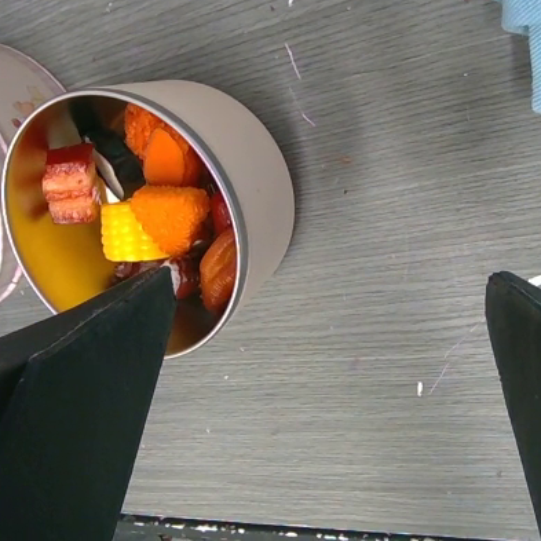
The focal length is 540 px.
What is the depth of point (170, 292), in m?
0.150
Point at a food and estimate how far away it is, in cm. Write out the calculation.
Pixel: (69, 176)
Endpoints: (66, 147), (74, 224)
Size in the image = √((74 − 66)² + (224 − 147)²) = 77 px
Actual size ≈ 3.5 cm
Distance from the camera = focal length × actual size ÷ size in the image = 540 × 3.5 ÷ 77 = 24.5 cm
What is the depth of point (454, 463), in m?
0.283
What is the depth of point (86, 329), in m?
0.099
